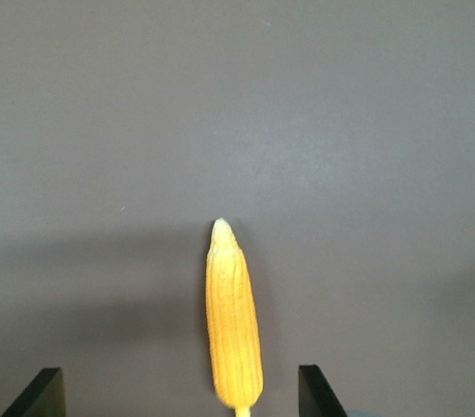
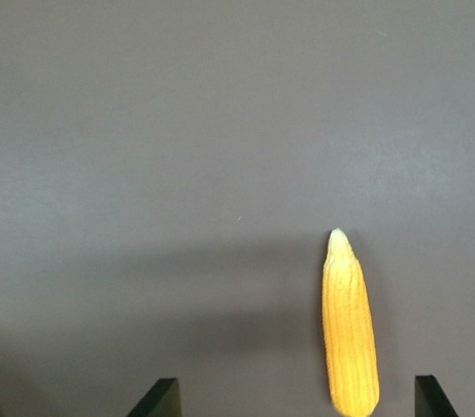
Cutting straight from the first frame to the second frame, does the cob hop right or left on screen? Right
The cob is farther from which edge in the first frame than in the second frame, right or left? Right
